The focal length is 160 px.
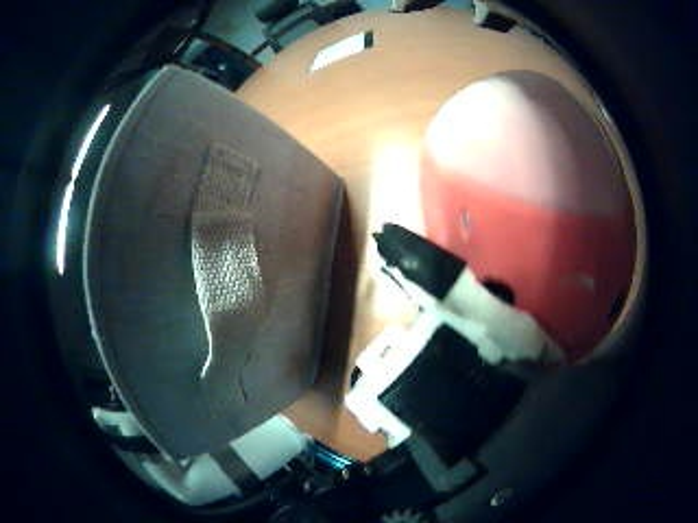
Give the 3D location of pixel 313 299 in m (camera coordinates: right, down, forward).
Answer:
(-0.027, 0.034, 0.126)

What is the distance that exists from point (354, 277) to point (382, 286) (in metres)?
0.025

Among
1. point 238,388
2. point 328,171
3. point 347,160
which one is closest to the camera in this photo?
point 238,388

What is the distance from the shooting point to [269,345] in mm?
91

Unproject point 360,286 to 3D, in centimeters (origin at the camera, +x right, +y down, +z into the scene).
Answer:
(1.2, 2.4, 13.3)

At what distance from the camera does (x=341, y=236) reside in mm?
145

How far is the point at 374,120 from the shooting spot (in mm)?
137

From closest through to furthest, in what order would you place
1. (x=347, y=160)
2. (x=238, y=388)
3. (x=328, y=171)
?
(x=238, y=388) → (x=328, y=171) → (x=347, y=160)

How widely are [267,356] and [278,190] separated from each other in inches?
4.09

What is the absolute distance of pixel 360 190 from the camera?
0.139 m

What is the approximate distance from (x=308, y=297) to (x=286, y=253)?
4.1 cm

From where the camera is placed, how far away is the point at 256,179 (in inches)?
2.85

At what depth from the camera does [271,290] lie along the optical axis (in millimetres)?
91

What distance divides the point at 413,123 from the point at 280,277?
173 mm

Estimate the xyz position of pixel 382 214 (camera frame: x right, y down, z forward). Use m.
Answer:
(0.029, -0.035, 0.128)

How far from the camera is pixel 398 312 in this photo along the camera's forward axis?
0.117 metres

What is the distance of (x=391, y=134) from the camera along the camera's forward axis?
128mm

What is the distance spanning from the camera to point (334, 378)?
0.452 feet

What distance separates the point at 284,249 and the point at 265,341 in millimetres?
59

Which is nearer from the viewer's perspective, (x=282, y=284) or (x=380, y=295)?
(x=282, y=284)

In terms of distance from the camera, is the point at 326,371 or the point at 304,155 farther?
the point at 326,371

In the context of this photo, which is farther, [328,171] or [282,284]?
[328,171]

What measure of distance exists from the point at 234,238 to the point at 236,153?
0.138 feet
